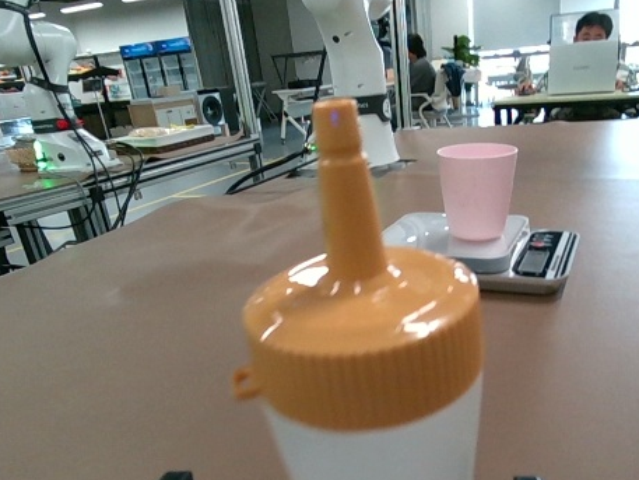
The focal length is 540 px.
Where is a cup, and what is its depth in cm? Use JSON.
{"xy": [476, 168], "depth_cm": 48.5}
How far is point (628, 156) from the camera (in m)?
1.069
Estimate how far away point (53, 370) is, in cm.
43.3
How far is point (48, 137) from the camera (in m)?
1.471
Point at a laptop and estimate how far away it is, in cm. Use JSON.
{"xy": [580, 66], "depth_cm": 257.0}
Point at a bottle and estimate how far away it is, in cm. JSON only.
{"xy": [367, 339], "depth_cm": 10.1}
